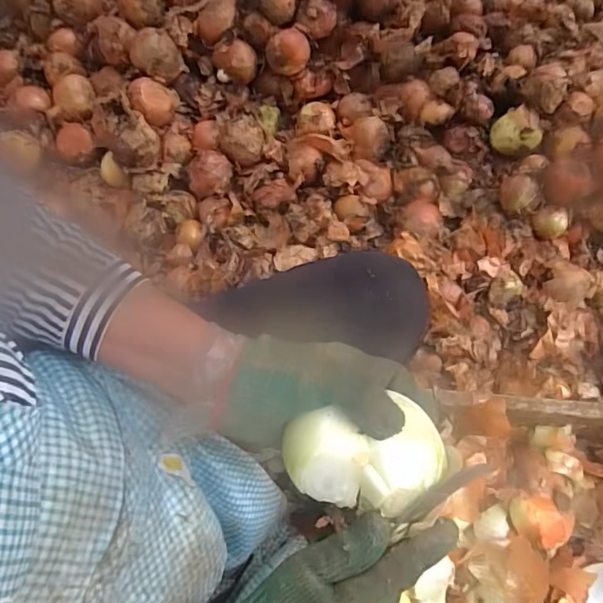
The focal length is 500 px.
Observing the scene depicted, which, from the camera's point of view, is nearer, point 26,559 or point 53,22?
point 26,559

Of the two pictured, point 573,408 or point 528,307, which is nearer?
point 573,408

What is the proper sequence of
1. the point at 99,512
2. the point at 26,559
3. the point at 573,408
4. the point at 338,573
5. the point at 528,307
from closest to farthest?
the point at 26,559, the point at 338,573, the point at 99,512, the point at 573,408, the point at 528,307

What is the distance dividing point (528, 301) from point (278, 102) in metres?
0.63

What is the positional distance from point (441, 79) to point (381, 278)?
27.12 inches

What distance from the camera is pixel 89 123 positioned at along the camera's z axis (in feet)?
3.16

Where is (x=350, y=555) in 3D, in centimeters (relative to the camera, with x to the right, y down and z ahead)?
(3.0, 15.1, 29.3)

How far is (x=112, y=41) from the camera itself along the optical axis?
3.167 ft

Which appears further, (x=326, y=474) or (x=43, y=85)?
(x=43, y=85)

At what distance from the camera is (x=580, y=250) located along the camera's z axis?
2.894 feet

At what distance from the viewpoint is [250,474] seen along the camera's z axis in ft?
1.60

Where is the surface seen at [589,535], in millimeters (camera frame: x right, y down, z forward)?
(299, 242, 507)

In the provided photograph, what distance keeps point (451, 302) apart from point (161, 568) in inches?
23.08

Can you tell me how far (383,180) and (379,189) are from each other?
0.02 m

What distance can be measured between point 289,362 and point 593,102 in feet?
3.00

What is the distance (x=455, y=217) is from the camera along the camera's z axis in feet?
2.96

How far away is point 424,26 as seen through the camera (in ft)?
3.84

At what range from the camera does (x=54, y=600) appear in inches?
11.59

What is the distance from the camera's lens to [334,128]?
98.3 centimetres

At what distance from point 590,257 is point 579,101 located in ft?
0.96

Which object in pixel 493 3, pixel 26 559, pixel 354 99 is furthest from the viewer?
pixel 493 3

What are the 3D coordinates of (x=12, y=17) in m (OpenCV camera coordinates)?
(-0.684, -0.673, 1.192)

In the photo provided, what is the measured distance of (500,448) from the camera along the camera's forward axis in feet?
1.80
